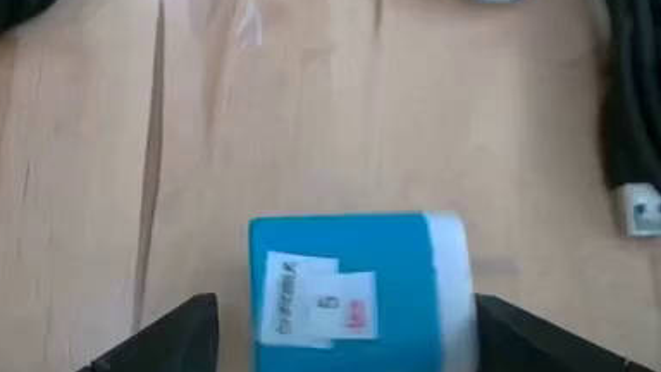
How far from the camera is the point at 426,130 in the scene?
0.141 meters

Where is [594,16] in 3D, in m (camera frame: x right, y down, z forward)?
(0.071, -0.045, 0.158)

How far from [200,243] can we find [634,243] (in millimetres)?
104

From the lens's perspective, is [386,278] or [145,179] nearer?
[386,278]

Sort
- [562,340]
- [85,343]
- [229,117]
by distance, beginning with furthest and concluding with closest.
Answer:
[229,117] → [85,343] → [562,340]

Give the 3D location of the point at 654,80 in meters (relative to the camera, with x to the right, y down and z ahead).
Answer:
(0.076, -0.025, 0.137)

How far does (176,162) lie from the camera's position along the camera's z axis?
0.131 m

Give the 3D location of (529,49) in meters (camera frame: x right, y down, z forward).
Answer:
(0.052, -0.036, 0.152)

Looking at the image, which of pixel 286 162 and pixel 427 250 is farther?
pixel 286 162

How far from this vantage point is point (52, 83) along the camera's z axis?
5.22 inches

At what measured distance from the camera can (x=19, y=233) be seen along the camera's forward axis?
0.397 ft

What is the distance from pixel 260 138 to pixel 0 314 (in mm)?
70

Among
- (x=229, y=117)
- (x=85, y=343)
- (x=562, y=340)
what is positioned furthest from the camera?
(x=229, y=117)

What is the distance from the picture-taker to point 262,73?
14.0 cm

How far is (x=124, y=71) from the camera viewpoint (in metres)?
0.136

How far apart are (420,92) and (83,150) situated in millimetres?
83

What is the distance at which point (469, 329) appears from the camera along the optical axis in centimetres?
9.5

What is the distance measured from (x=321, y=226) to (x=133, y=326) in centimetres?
5.1

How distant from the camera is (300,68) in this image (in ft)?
0.467

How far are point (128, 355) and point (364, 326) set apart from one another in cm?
3.8

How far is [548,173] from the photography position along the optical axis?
142 millimetres

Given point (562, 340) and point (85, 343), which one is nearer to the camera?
point (562, 340)
